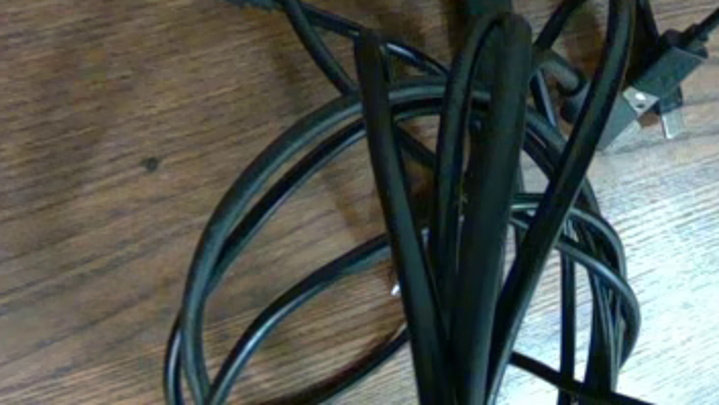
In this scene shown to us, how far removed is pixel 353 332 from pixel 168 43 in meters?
0.08

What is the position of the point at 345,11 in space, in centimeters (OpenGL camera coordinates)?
(-0.2, 4.3, -15.4)

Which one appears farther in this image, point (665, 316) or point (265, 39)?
point (665, 316)

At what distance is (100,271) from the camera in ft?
0.48

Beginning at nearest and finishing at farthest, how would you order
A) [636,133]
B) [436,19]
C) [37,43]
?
[37,43], [436,19], [636,133]

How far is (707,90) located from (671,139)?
2.0 centimetres

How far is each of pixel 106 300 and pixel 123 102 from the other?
0.136ft

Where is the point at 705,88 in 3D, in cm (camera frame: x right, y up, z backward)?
(10.6, 3.6, -19.2)

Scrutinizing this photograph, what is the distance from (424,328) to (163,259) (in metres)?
0.09

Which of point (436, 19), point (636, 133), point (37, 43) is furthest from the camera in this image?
point (636, 133)

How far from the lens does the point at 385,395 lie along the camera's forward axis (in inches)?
6.89

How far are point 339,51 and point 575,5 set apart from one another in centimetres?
6.4

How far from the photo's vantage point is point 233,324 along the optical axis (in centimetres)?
15.8

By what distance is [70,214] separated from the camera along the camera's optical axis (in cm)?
14.4

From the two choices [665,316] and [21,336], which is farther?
[665,316]

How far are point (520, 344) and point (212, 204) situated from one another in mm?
94

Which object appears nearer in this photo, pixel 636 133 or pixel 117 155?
pixel 117 155

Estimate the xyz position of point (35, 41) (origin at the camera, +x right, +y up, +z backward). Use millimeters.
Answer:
(-60, 30, -137)

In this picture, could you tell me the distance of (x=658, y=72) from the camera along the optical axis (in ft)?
0.56

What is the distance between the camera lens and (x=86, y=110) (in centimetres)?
14.2

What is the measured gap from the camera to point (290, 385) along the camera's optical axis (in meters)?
0.17

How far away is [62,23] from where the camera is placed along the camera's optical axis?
0.14m

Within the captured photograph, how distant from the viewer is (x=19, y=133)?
0.14m
